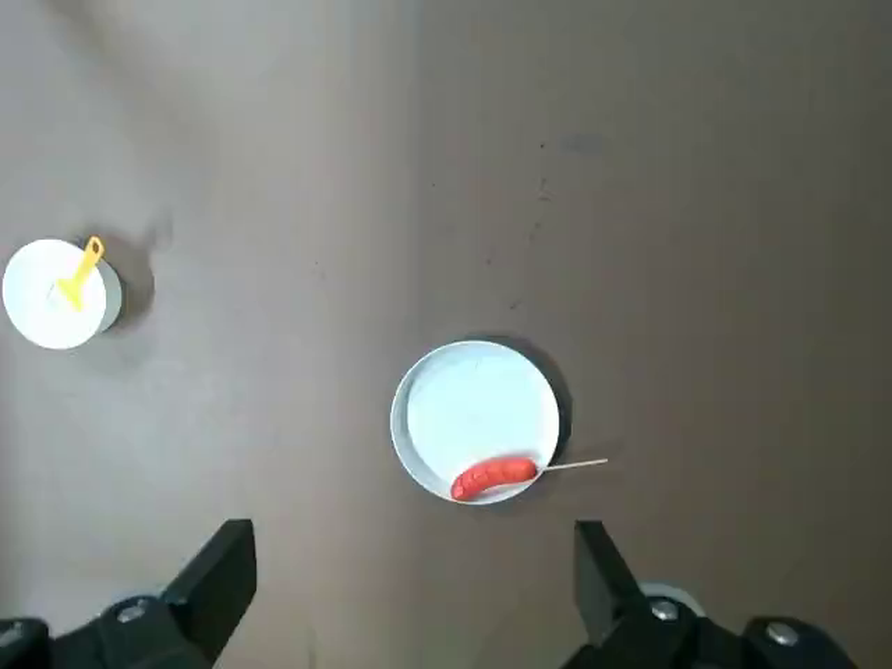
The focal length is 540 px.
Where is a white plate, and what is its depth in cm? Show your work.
Pixel: (471, 403)
Edges: (394, 440), (552, 391)
Span in pixels = √((552 − 394)² + (440 − 391)²) = 165 px
Physical span ≈ 18.4 cm
Distance = focal length × physical span / span in pixels = 540 × 18.4 / 165 = 60.2 cm
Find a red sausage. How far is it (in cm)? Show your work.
Pixel: (499, 470)
Edges: (451, 489), (532, 461)
Span in pixels = √((532 − 451)² + (489 − 461)²) = 86 px
Physical span ≈ 9.3 cm
Distance = focal length × physical span / span in pixels = 540 × 9.3 / 86 = 58.4 cm
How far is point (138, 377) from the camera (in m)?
0.635
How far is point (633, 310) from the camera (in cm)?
58.0
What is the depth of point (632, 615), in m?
0.096
